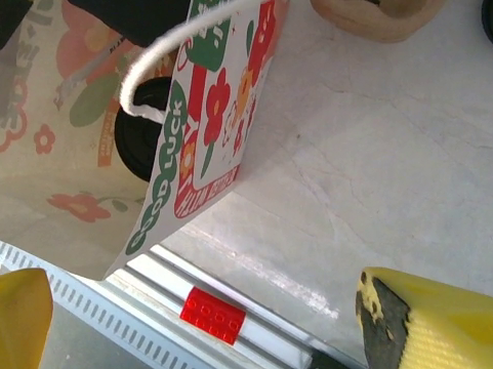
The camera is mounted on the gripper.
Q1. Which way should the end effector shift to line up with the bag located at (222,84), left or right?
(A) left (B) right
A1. B

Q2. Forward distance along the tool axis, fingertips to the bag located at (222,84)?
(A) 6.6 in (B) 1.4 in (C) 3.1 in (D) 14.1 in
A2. A

